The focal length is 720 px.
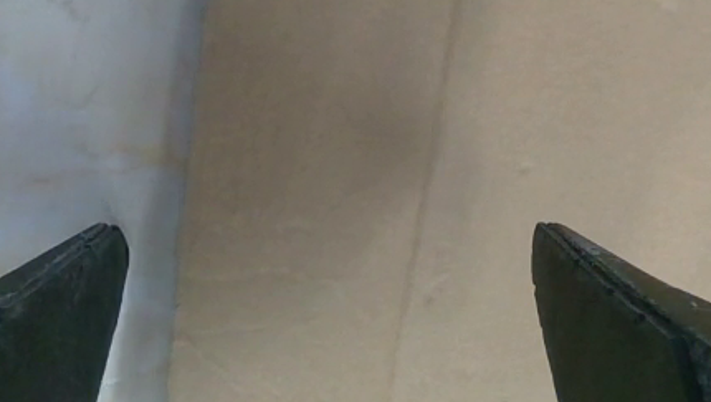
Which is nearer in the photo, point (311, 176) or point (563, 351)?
point (563, 351)

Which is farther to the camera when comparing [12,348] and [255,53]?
[255,53]

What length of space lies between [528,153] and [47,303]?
12.7 cm

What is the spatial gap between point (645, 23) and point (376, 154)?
83mm

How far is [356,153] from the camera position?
16.9 centimetres

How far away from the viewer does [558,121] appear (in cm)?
19.1

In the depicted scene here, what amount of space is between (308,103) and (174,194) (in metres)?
0.036

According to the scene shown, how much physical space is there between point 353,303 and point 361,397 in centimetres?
2.9

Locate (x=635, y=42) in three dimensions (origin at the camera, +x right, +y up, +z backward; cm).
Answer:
(7.4, 4.2, -19.1)

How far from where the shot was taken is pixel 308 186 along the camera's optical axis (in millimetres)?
167

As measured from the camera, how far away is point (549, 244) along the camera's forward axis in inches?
5.58

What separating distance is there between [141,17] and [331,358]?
0.098 m

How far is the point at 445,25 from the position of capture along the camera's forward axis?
0.168 meters

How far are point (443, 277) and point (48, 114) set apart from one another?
0.351 feet

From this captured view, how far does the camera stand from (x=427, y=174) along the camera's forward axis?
18.0cm

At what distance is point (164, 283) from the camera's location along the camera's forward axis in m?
0.161

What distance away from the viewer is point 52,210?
145 millimetres

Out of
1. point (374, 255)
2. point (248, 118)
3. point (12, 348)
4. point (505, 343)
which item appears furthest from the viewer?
point (505, 343)

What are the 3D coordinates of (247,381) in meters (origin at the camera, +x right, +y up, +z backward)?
(-0.027, -0.044, -0.179)

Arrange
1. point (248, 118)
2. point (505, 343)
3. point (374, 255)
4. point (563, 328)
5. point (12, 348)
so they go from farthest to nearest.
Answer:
point (505, 343), point (374, 255), point (248, 118), point (563, 328), point (12, 348)

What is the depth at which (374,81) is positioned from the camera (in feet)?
0.542

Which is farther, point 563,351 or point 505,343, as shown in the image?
point 505,343

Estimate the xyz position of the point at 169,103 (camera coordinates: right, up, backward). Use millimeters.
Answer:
(-39, 20, -147)
